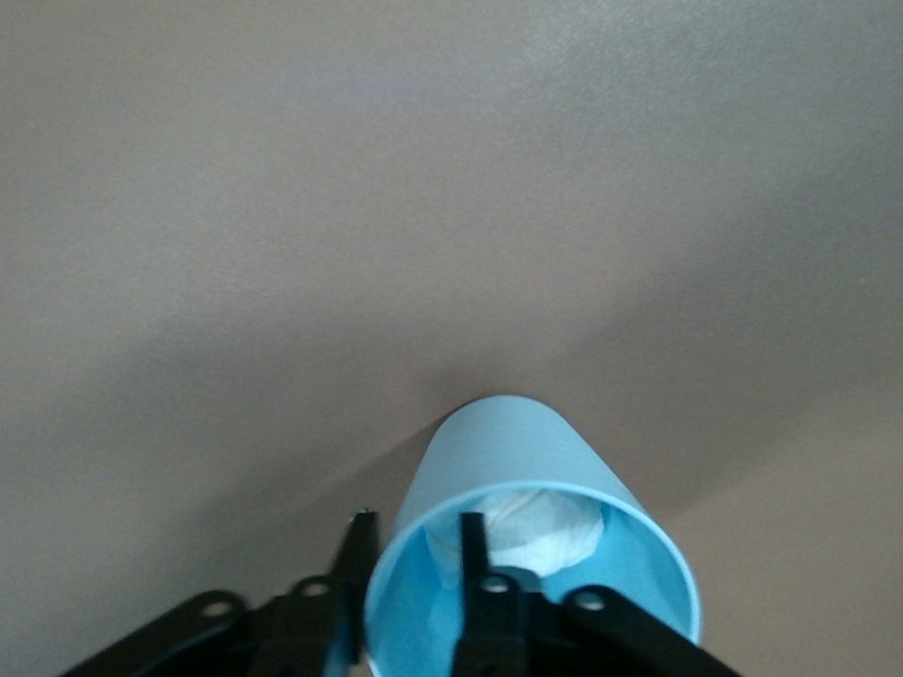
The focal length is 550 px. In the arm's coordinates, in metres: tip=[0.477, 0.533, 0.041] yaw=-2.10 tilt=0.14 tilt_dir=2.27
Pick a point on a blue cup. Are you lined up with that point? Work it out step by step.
Blue cup: pixel (501, 452)
Where the gripper would land: (419, 539)
Gap right in the image ≈ 0.024 m
Gap up in the image ≈ 0.037 m
Image right, in the arm's axes = (cos(yaw), sin(yaw)) = (cos(-2.10), sin(-2.10)) = (-0.505, -0.863)
Image up, in the arm's axes = (-sin(yaw), cos(yaw)) = (0.863, -0.505)
Move = gap right · image right + gap up · image up = 0.024 · (-0.505, -0.863) + 0.037 · (0.863, -0.505) = (0.020, -0.039) m
Target = tip + move = (0.477, 0.533) + (0.020, -0.039) = (0.497, 0.494) m
Length of the move = √(0.020² + (-0.039)²) = 0.044 m
Lined up (within 0.02 m)? 0.044 ≥ 0.02, so no
